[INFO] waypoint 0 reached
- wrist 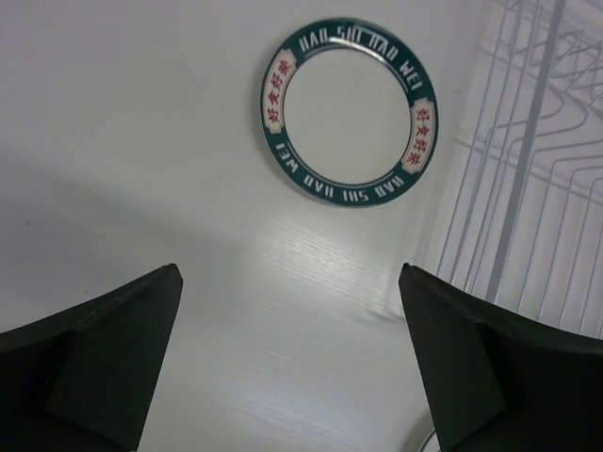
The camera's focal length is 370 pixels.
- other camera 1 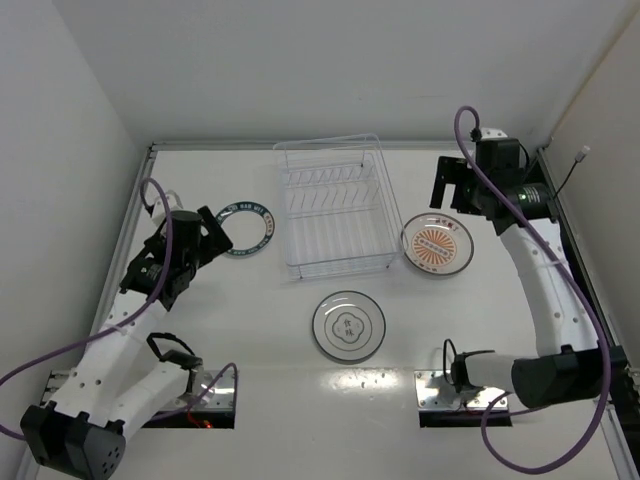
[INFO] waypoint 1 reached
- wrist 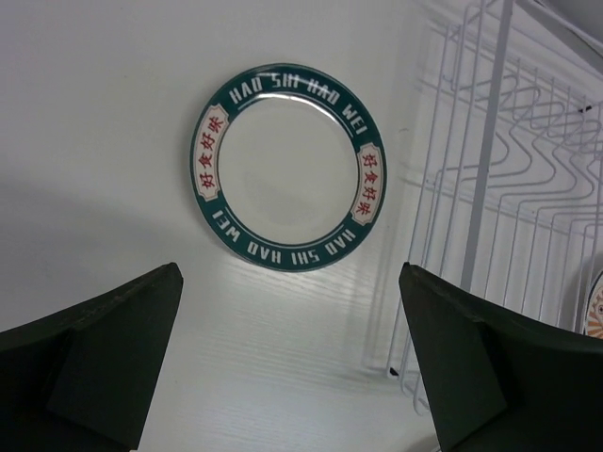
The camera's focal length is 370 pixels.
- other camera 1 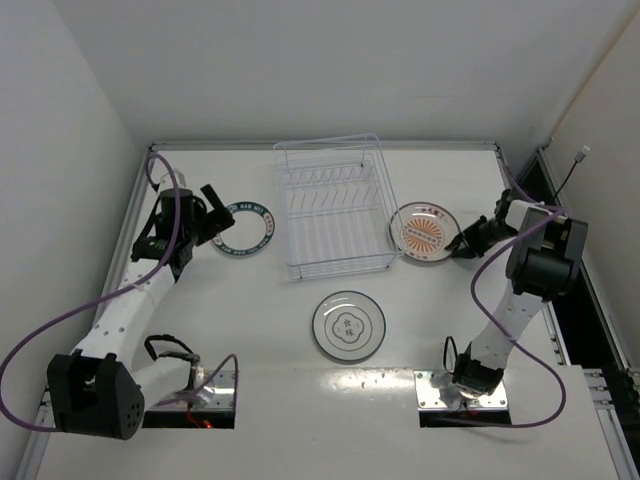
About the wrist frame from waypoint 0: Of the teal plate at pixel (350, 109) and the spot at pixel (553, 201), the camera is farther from the spot at pixel (553, 201).
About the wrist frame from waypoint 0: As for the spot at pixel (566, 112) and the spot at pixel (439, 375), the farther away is the spot at pixel (566, 112).
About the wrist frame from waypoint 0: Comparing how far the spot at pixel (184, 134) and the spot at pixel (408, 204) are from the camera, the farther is the spot at pixel (408, 204).
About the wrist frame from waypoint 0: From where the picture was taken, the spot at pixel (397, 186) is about 36.2 centimeters away.
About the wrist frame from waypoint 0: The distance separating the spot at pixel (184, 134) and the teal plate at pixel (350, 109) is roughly 15.8 centimeters.
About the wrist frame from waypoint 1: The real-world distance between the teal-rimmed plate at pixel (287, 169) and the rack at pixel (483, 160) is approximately 24.0 centimeters.
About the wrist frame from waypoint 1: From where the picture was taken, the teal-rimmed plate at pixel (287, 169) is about 32.8 centimeters away.
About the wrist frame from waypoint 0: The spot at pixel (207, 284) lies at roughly 32.2 centimeters from the camera.
